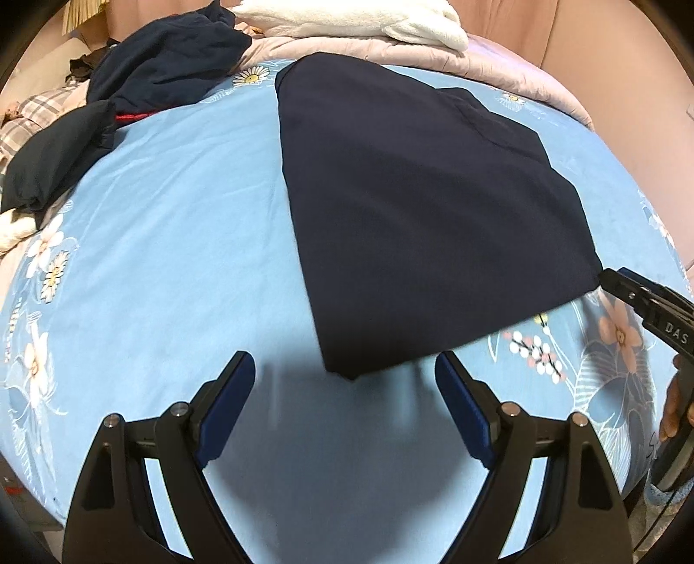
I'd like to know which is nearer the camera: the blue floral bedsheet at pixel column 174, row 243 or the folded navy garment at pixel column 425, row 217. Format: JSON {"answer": "folded navy garment"}
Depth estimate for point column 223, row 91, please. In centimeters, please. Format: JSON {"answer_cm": 36.0}
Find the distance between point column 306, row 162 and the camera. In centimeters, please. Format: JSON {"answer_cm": 17.4}
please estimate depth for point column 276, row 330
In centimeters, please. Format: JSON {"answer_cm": 15.3}
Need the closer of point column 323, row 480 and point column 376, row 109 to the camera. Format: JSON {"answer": "point column 323, row 480"}
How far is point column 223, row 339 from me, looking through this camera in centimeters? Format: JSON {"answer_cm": 14.8}
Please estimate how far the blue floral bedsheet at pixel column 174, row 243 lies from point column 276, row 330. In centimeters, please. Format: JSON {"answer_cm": 12.0}
